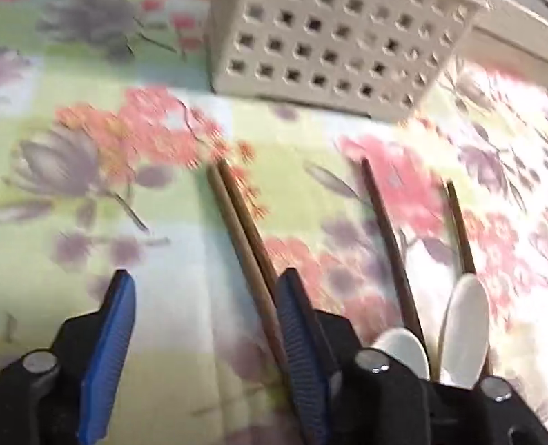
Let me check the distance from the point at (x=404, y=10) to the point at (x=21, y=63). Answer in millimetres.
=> 223 mm
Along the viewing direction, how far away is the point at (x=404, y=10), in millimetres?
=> 205 mm
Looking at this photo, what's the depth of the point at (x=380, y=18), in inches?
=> 8.2 in
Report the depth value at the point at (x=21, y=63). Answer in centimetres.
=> 20.5 cm
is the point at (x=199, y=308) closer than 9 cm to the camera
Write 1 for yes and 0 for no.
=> 0
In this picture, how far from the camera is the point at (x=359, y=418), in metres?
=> 0.076 m
